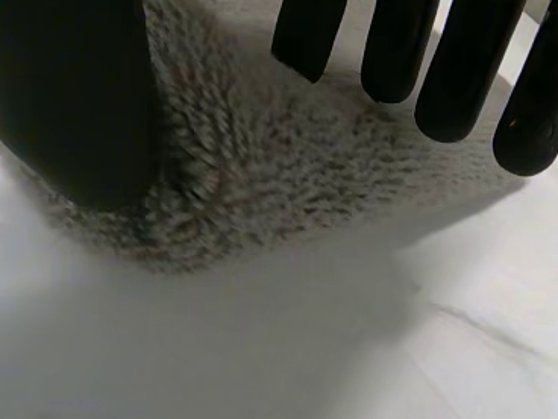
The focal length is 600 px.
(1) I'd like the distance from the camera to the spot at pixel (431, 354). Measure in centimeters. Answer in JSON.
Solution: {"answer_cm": 16.4}
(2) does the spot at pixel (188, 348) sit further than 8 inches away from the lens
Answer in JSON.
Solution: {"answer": false}
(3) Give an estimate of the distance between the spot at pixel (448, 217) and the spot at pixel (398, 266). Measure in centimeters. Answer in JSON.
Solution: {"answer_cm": 4.3}
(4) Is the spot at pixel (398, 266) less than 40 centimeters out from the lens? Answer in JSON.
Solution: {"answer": true}
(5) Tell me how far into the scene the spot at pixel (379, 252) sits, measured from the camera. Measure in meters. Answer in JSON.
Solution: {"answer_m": 0.181}
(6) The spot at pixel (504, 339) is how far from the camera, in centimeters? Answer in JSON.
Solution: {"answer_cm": 18.5}
